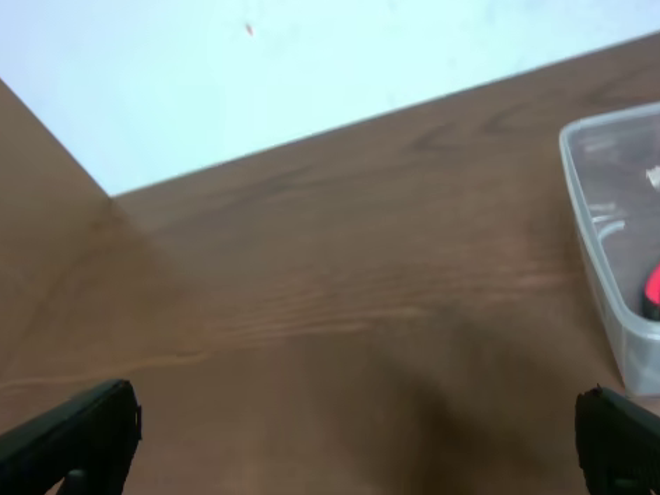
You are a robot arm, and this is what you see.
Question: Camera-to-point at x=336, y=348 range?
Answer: 15 inches

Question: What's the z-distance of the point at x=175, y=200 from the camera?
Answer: 27 inches

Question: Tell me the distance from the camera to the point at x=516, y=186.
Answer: 17 inches

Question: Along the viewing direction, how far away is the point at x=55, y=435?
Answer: 3 inches

